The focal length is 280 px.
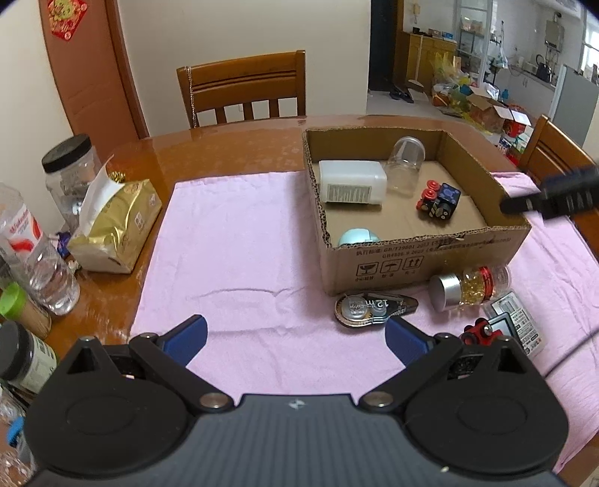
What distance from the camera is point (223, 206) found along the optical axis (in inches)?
15.05

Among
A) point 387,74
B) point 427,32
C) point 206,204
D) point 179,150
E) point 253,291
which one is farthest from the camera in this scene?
point 387,74

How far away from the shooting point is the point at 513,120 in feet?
7.15

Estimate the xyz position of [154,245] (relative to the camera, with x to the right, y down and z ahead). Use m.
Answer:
(-0.190, -0.009, 0.341)

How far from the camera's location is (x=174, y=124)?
188.2 centimetres

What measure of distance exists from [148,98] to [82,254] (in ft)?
6.55

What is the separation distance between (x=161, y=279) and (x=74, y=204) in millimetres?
219

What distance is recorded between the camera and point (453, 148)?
14.85 inches

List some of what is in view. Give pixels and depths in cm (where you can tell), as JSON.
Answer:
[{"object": "small red toy", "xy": [480, 333], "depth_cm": 19.4}, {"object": "clear jar", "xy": [404, 165]}, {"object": "open cardboard box", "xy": [430, 259], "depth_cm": 25.0}, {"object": "pale blue round case", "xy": [357, 238]}, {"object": "flat packet", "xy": [518, 324], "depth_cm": 23.0}, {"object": "white plastic container", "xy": [351, 182], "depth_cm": 31.9}]

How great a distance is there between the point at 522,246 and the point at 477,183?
117mm

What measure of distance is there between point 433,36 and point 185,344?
4.15 metres

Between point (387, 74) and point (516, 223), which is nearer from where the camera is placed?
point (516, 223)

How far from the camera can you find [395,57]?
292.4 centimetres

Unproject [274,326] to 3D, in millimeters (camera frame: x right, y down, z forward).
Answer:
(-21, 71, 263)

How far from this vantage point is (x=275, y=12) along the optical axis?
133.1 cm

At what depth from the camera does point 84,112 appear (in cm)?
108.9

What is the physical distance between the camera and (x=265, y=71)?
0.70m

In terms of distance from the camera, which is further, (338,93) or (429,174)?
(338,93)
